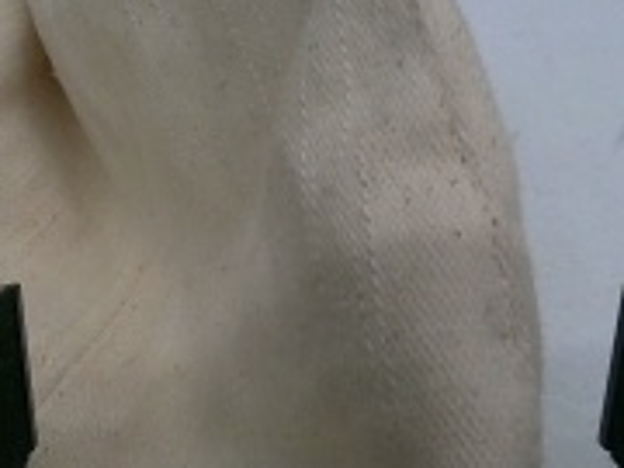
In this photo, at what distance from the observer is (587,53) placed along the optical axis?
0.178 metres

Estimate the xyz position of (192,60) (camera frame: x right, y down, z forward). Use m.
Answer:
(-0.019, -0.028, 0.122)

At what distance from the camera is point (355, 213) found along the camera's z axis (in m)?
0.075

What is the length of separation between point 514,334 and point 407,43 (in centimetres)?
3.2

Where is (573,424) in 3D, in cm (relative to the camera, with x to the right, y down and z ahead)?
(4.4, 3.2, 12.9)

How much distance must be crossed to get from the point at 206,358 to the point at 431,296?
6.6 centimetres

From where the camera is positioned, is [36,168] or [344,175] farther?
[36,168]

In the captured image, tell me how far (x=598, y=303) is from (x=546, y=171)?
0.104 ft

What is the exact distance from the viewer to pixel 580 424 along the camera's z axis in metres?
0.129

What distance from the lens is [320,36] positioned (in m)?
0.087

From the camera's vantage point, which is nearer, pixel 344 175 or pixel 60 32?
pixel 344 175

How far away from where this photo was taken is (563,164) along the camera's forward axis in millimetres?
161

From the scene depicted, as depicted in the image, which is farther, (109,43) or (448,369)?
(109,43)

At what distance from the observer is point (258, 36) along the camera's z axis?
11.0 cm

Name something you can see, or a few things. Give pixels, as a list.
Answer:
- cloth [234,313]

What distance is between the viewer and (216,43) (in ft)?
0.385

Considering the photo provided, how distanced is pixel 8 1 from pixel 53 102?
0.078 feet

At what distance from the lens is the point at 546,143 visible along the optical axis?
16.5 centimetres
